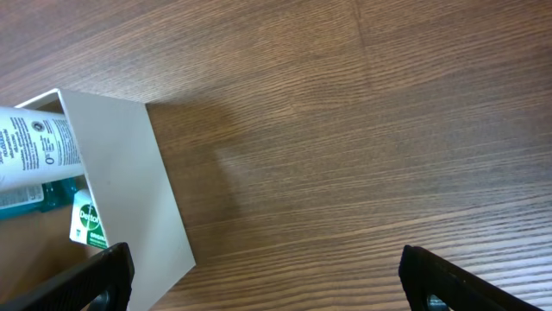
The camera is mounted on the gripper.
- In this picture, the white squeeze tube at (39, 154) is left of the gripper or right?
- left
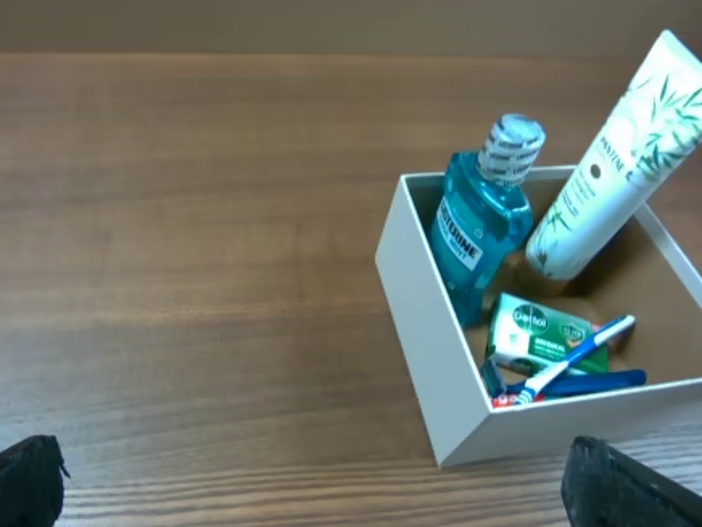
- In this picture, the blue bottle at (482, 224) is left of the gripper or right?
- right
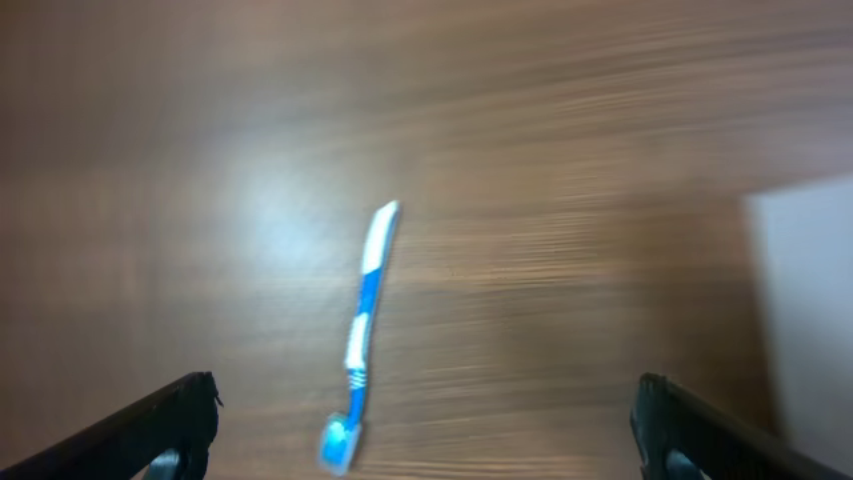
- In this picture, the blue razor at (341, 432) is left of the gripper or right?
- left
